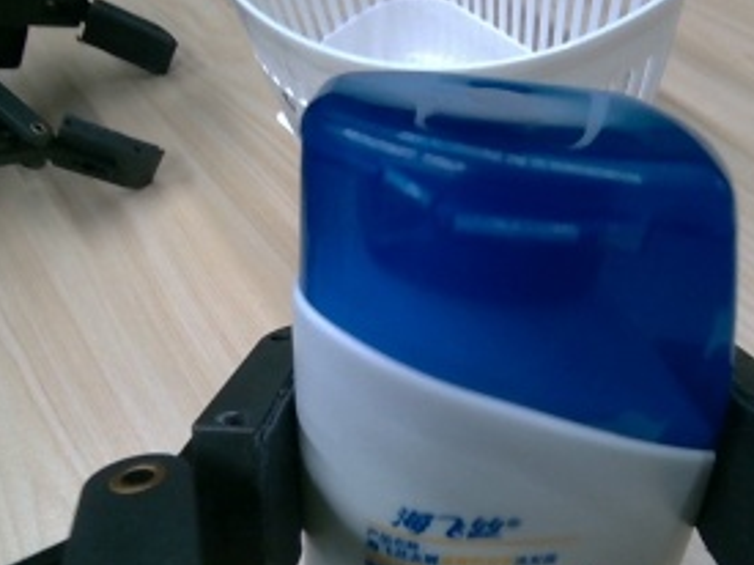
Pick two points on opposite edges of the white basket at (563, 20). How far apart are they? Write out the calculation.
Actual span ≈ 12.3 cm
Edge pixels: (259, 58), (664, 58)
Span in the image = 664 - 259 = 405 px
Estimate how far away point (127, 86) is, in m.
0.320
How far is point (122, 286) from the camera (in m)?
0.252
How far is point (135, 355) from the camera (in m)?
0.235
